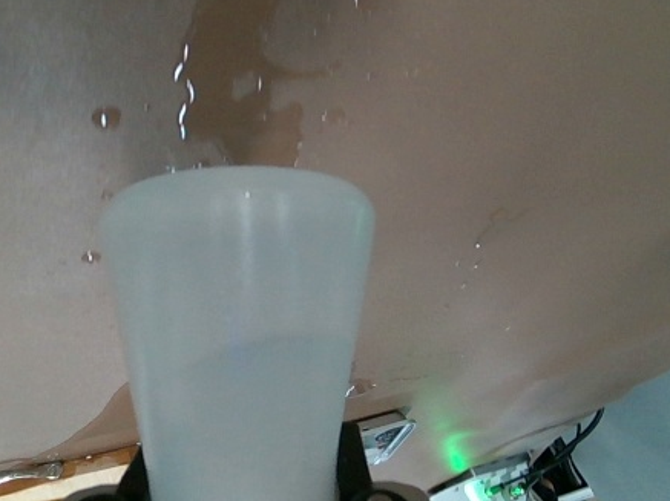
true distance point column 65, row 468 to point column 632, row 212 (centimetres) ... 49
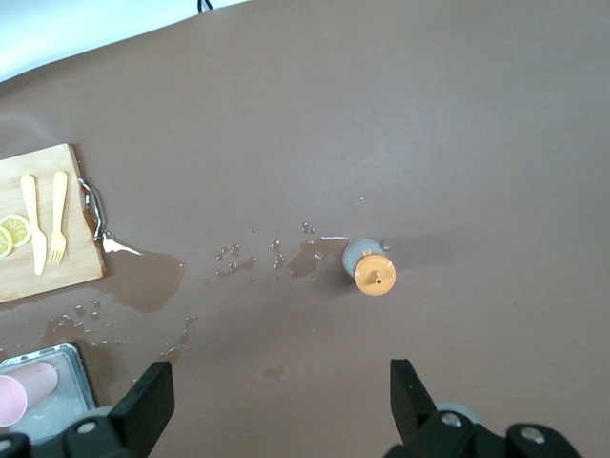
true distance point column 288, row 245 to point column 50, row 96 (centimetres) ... 49
